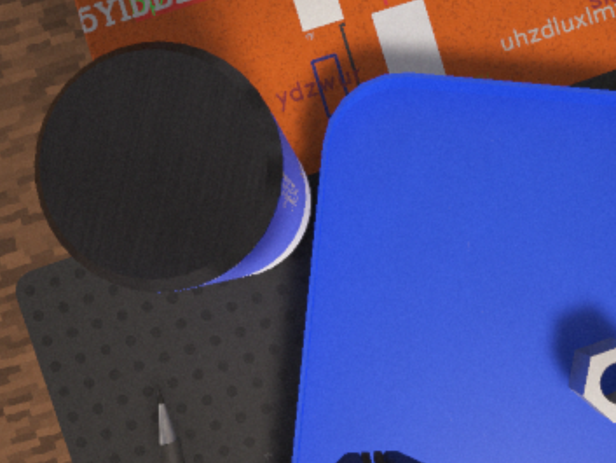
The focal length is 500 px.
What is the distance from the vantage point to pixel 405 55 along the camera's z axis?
0.26 meters

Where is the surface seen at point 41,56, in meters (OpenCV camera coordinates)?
(-0.616, -0.404, 1.235)

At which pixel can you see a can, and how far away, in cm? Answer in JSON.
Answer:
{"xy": [168, 170], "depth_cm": 14.8}

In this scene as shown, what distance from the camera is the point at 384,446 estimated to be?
243 mm

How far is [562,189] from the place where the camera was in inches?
9.49

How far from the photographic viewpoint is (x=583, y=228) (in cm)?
23.9

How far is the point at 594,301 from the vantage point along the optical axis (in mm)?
237

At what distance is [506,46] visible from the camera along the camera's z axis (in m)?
0.25

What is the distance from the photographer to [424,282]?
24.5 cm

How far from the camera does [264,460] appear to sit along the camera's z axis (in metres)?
0.25
